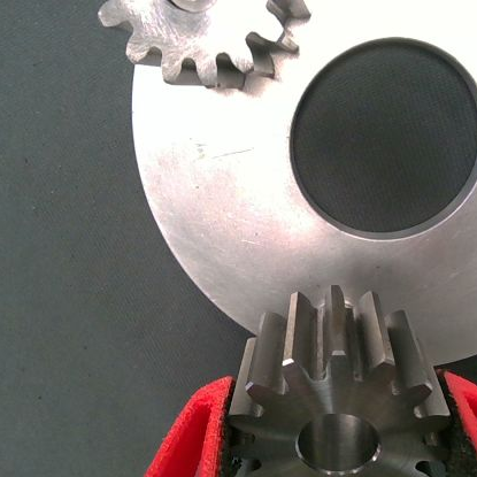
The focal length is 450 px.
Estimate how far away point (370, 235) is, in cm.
12.6
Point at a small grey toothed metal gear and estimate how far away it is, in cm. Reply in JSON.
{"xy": [338, 408], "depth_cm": 8.0}
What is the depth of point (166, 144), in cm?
11.8
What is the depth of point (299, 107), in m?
0.12
